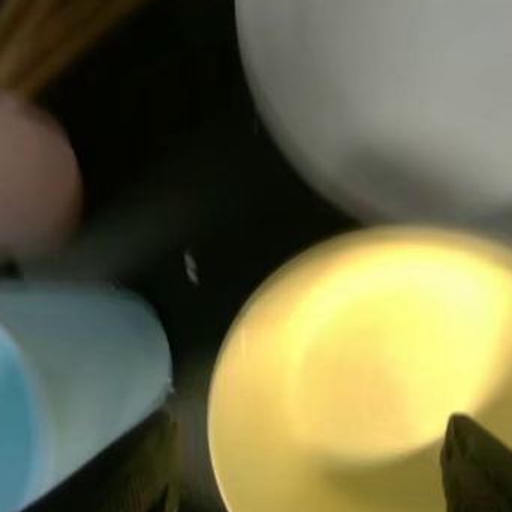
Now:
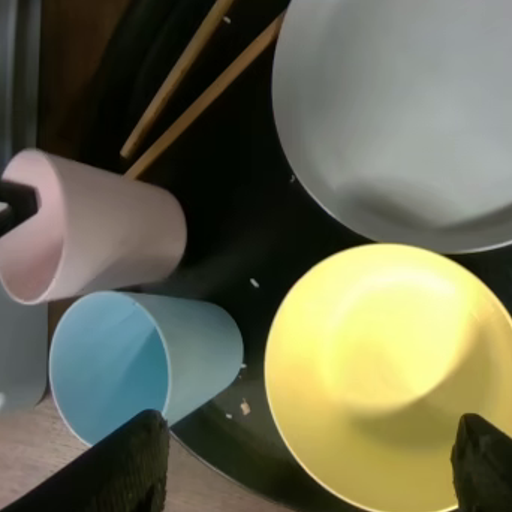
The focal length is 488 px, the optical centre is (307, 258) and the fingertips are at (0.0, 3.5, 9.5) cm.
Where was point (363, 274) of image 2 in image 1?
[348, 276]
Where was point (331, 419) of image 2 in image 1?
[301, 474]
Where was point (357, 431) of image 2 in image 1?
[331, 486]
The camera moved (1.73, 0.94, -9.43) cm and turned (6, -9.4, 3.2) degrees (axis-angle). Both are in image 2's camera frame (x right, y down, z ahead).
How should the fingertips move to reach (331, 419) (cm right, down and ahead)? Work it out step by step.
In image 1: (301, 474)
Lens distortion: small
Corrected for the turn = (301, 474) rotated by (-6, 9.4, -3.2) degrees = (398, 540)
Shift in y = 540 − 419 = 121 px
Pixels from centre = 540 − 258 = 282 px
Depth = (focal length × move down − pixels from centre × move ahead) ÷ shift = (488 × 0.94 − 282 × (-9.43)) ÷ 121 = (458.72 − (-2659.26)) ÷ 121 = 3117.98 ÷ 121 = 25.8 cm
Right of the camera = (x − centre x) × depth ÷ focal length = (331 − 307) × 25.8 ÷ 488 = 1.3 cm
Down from the camera = (y − centre y) × depth ÷ focal length = (419 − 258) × 25.8 ÷ 488 = 8.5 cm
From the fingertips = (right, down, depth) − fingertips = (1.3, 8.5, 25.8) − (0.0, 3.5, 9.5) = (1.3, 5.0, 16.3) cm
Between the fingers? no
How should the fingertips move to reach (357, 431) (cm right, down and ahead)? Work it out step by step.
In image 1: (331, 486)
Lens distortion: small
Corrected for the turn = (331, 486) rotated by (-6, 9.4, -3.2) degrees = (432, 554)
Shift in y = 554 − 431 = 123 px
Pixels from centre = 554 − 258 = 296 px
Depth = (focal length × move down − pixels from centre × move ahead) ÷ shift = (488 × 0.94 − 296 × (-9.43)) ÷ 123 = (458.72 − (-2791.28)) ÷ 123 = 3250 ÷ 123 = 26.4 cm
Right of the camera = (x − centre x) × depth ÷ focal length = (357 − 307) × 26.4 ÷ 488 = 2.7 cm
Down from the camera = (y − centre y) × depth ÷ focal length = (431 − 258) × 26.4 ÷ 488 = 9.4 cm
From the fingertips = (right, down, depth) − fingertips = (2.7, 9.4, 26.4) − (0.0, 3.5, 9.5) = (2.7, 5.9, 16.9) cm
Between the fingers? no
